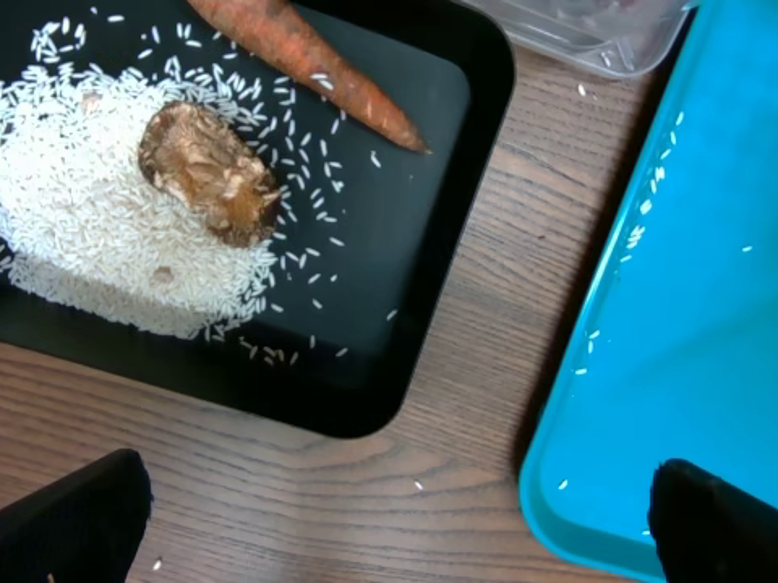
Input: How far sideways must you move the gripper to be aligned with the black tray at column 427, row 46 in mm? Use a full sentence.
Output: Taken left-right from the claw, the black tray at column 427, row 46 is located 12 mm to the right.
Input: Estimate how far the carrot sits to the left or right of the gripper tips. Measure in mm. Use a full sentence.
Output: In the left-right direction, the carrot is displaced from the claw by 56 mm to the left.
Input: How much left-right adjustment before the fingers are lined up with the teal tray at column 741, row 370 in mm? Use a full sentence.
Output: The side offset from the fingertips to the teal tray at column 741, row 370 works out to 184 mm to the right.
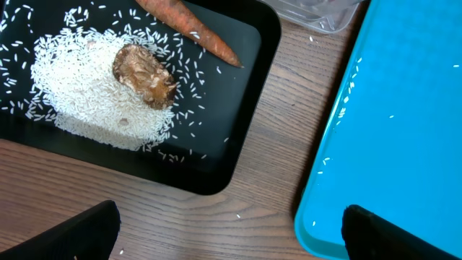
Input: How far sideways must you move the gripper to be aligned with the carrot in mm? Use a full sentence.
Output: Taken left-right from the claw, the carrot is located 56 mm to the left.
Input: Estimate how far the black tray at column 242, row 20 sits to the left or right of the gripper tips. Measure in mm. Use a full sentence.
Output: In the left-right direction, the black tray at column 242, row 20 is displaced from the claw by 12 mm to the right.
Input: How much left-right adjustment before the fingers are lined up with the teal tray at column 387, row 168 in mm? Use a full sentence.
Output: The side offset from the fingertips to the teal tray at column 387, row 168 works out to 190 mm to the right.
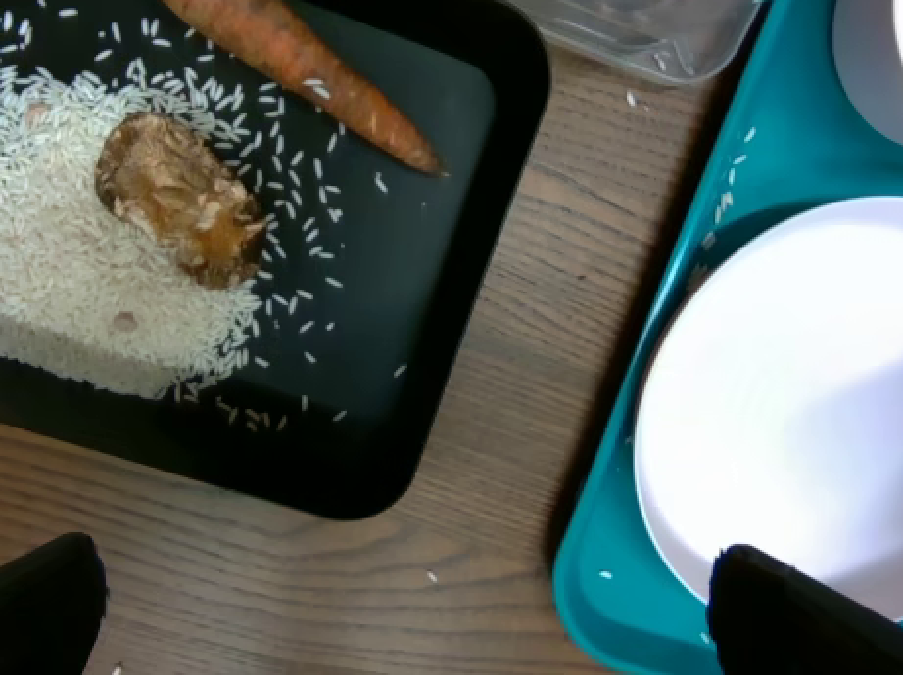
Input: How far sideways must you move the gripper to be aligned with the teal tray at column 802, row 157 in mm? Use a full sentence.
Output: Taken left-right from the claw, the teal tray at column 802, row 157 is located 162 mm to the right.
Input: Estimate how far the carrot sits to the left or right of the gripper tips. Measure in mm. Use a full sentence.
Output: In the left-right direction, the carrot is displaced from the claw by 55 mm to the left.
Input: How much left-right adjustment before the fingers are lined up with the black tray at column 443, row 45 in mm? Use a full sentence.
Output: The side offset from the fingertips to the black tray at column 443, row 45 works out to 13 mm to the right.
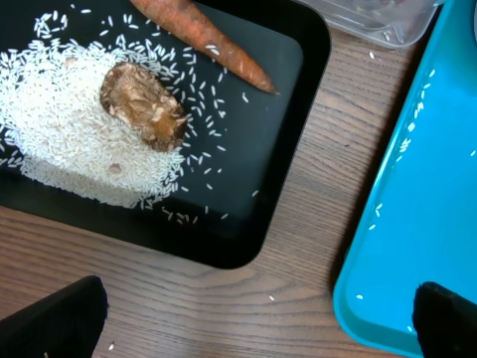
Input: How far sideways must you move the gripper to be aligned with the black tray at column 276, row 28 in mm? Use a full sentence.
Output: Taken left-right from the claw, the black tray at column 276, row 28 is located 12 mm to the right.
Input: Estimate how far the carrot sits to the left or right of the gripper tips. Measure in mm. Use a full sentence.
Output: In the left-right direction, the carrot is displaced from the claw by 56 mm to the left.
Input: How much left-right adjustment before the fingers are lined up with the teal tray at column 469, row 227 in mm? Use a full sentence.
Output: The side offset from the fingertips to the teal tray at column 469, row 227 works out to 184 mm to the right.
